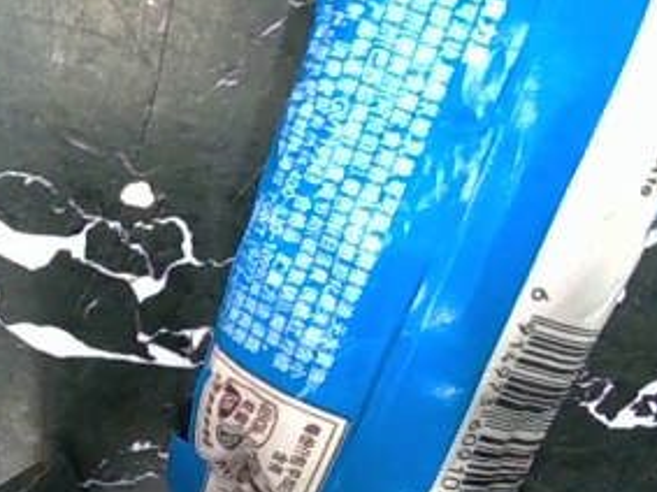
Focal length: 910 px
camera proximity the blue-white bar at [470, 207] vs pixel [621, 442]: The blue-white bar at [470, 207].
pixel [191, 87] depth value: 0.13m.
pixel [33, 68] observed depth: 0.13m.
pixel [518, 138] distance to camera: 0.10m.
